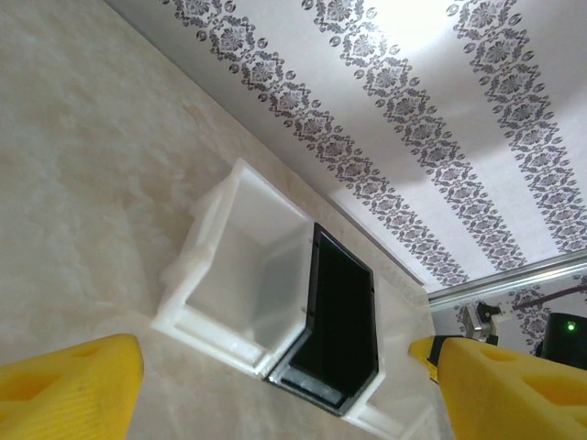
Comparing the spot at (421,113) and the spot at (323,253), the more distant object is the spot at (421,113).
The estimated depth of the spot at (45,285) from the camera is 26.1 cm.
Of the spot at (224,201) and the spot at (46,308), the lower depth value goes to the spot at (46,308).
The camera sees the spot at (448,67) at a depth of 49.3 cm.
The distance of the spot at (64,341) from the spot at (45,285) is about 4.3 cm.
